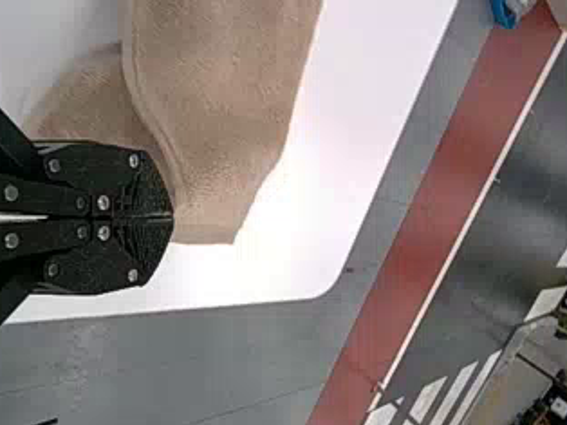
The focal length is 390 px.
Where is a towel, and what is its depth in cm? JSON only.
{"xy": [123, 103], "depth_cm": 27.4}
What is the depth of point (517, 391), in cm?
805.8
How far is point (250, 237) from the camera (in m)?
0.409
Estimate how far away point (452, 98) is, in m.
1.990
